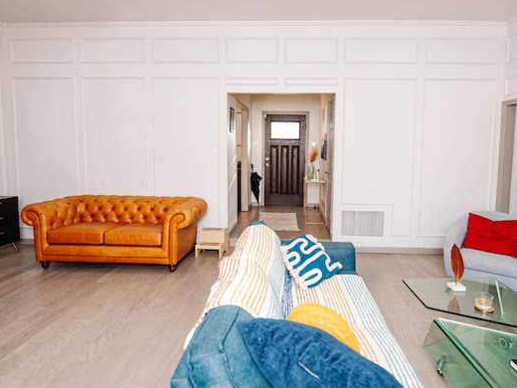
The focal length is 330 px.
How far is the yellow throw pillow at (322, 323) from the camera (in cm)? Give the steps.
Edge pixels: (288, 314), (360, 347)
Physical size ≈ 31.8 cm
Size in pixels = √((360 - 288)² + (347 - 314)²) = 79 px
Distance from the camera = focal length × physical size / size in pixels = 330 × 31.8 / 79 = 132.8 cm
